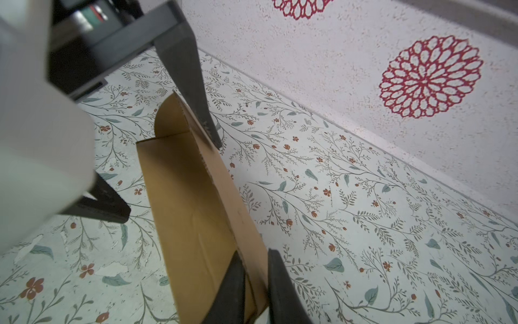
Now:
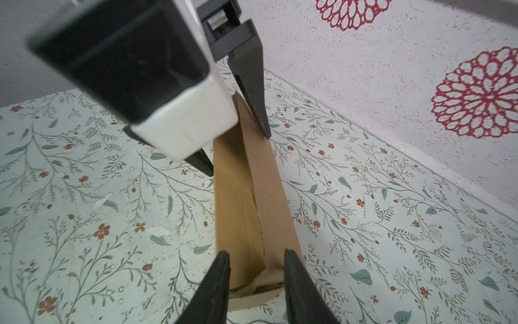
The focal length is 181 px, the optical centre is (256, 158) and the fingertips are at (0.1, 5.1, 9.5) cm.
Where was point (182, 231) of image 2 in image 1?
[143, 263]
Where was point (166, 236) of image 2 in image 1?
[123, 273]
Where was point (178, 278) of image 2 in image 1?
[144, 319]
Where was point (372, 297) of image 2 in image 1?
[345, 283]
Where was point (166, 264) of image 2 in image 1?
[127, 307]
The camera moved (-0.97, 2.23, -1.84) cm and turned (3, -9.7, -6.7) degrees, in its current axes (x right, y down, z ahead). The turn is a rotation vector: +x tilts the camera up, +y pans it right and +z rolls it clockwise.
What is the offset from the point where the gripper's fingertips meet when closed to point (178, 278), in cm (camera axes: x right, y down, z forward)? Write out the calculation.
Match in image 1: (144, 319)
Lens distortion: small
With the camera's turn undone = (144, 319) rotated by (-3, 9.7, 6.7) degrees = (162, 308)
Disparity in y = 308 − 278 = 30 px
Pixels from centre = 308 − 158 = 150 px
Depth = (focal length × move down − pixels from centre × move ahead) / disparity = (181 × 2.23 − 150 × (-1.84)) / 30 = (403.63 − (-276)) / 30 = 679.63 / 30 = 22.7 cm
Right of the camera ≈ -9.8 cm
Down from the camera ≈ 14.0 cm
Offset = (right, down, depth) − fingertips = (-9.8, 14.0, 22.7) − (0.1, 5.1, 9.5) = (-9.9, 8.9, 13.2) cm
Would the fingertips close on that exact spot? no
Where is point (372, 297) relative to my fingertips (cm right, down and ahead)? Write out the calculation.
Match in image 1: (345, 283)
Lens distortion: small
With the camera's turn undone = (345, 283) rotated by (-3, 9.7, 6.7) degrees = (373, 325)
Disparity in y = 325 − 297 = 28 px
Pixels from centre = 325 − 158 = 167 px
Depth = (focal length × move down − pixels from centre × move ahead) / disparity = (181 × 2.23 − 167 × (-1.84)) / 28 = (403.63 − (-307.28)) / 28 = 710.91 / 28 = 25.4 cm
Right of the camera ≈ 16.2 cm
Down from the camera ≈ 18.1 cm
Offset = (right, down, depth) − fingertips = (16.2, 18.1, 25.4) − (0.1, 5.1, 9.5) = (16.1, 13.0, 15.9) cm
Would the fingertips close on that exact spot? no
